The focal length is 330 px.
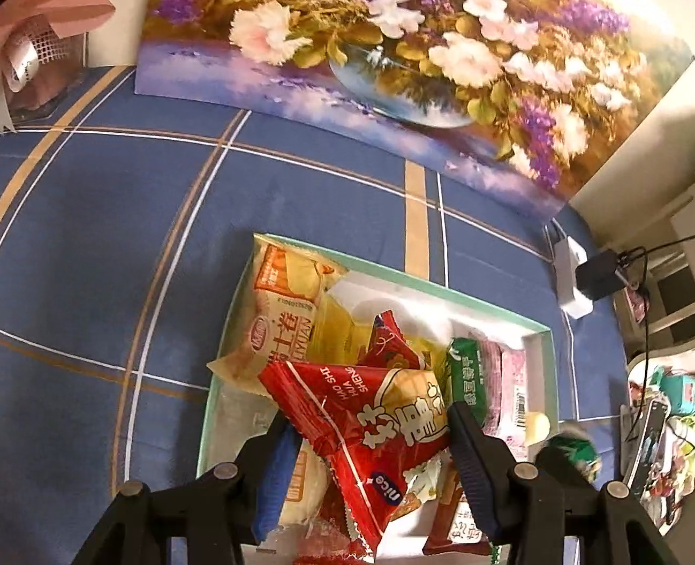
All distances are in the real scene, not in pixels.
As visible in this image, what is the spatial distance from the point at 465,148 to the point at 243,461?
388mm

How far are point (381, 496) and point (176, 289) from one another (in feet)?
0.65

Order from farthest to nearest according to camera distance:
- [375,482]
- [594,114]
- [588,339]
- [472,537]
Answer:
[588,339], [594,114], [472,537], [375,482]

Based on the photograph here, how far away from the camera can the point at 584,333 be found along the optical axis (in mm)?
366

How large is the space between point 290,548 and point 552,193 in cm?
49.7

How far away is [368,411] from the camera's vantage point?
0.312 feet

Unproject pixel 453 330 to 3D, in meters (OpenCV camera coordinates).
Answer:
(0.095, 0.042, 0.281)

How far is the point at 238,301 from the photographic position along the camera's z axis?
0.638ft

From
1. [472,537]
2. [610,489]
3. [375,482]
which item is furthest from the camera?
[472,537]

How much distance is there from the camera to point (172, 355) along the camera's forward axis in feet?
0.65

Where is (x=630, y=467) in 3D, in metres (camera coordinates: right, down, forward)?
(0.390, 0.242, 0.270)

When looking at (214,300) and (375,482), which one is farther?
(214,300)

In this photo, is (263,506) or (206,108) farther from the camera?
(206,108)

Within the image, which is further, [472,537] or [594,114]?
[594,114]

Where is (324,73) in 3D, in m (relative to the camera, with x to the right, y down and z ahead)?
(-0.028, -0.223, 0.298)

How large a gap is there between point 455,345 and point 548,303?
0.21 m

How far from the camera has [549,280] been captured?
1.247 ft

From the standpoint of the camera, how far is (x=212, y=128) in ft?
0.99

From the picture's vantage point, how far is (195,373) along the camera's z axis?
19.8 centimetres

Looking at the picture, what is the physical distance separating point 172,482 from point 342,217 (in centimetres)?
25.4

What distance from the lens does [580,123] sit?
296 mm

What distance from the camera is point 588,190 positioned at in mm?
476

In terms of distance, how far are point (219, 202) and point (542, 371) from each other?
1.137ft
